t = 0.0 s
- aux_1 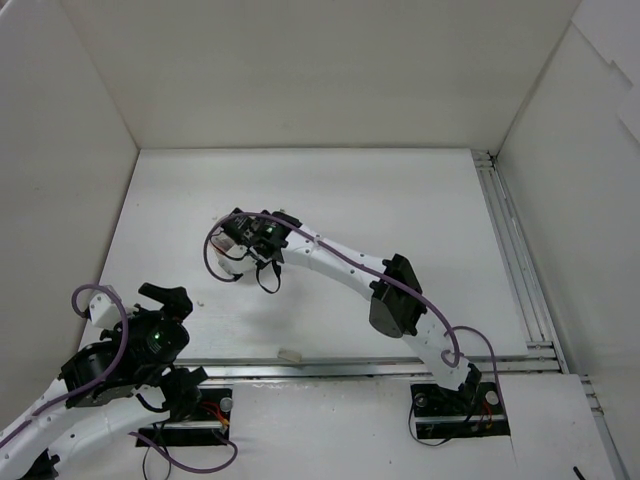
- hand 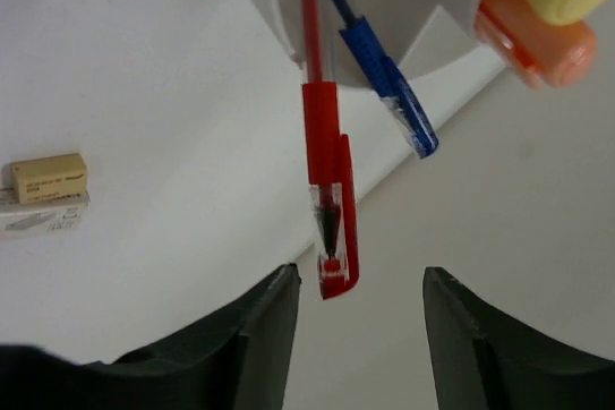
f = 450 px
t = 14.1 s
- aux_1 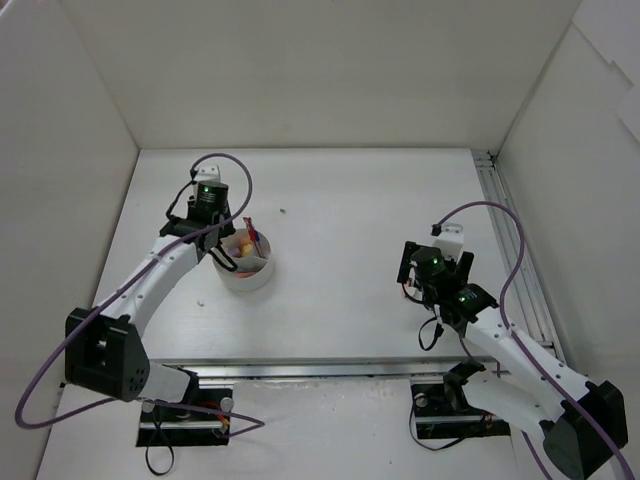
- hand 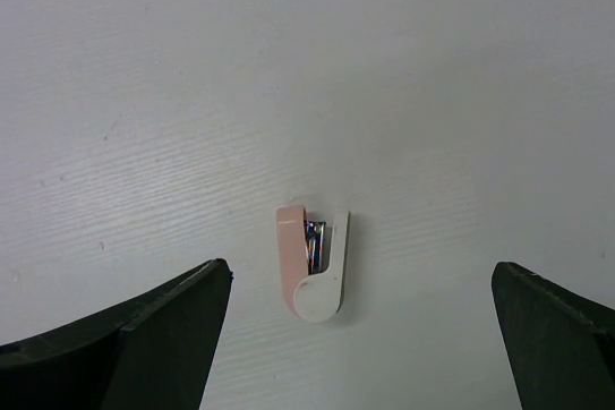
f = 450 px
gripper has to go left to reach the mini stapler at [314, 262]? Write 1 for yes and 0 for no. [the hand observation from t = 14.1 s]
1

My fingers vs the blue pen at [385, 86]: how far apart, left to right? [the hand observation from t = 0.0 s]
0.9 cm to the right

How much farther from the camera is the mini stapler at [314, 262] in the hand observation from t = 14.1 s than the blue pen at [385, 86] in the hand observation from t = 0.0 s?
9.1 cm

